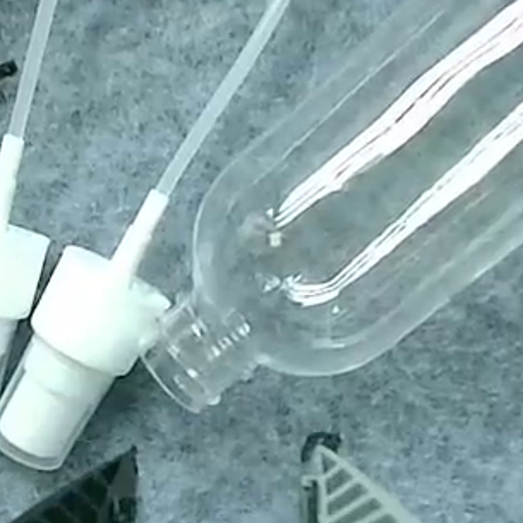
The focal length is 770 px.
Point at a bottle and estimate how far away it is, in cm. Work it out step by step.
Position in the image: (511, 84)
Endpoints: (348, 64), (503, 256)
Apparent size = √((503 − 348)² + (256 − 64)²) = 247 px
Real size ≈ 4.6 cm
Distance from the camera = focal length × real size / apparent size = 770 × 4.6 / 247 = 14.3 cm
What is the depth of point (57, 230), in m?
0.160
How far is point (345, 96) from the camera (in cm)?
14.7
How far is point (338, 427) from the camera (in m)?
0.154
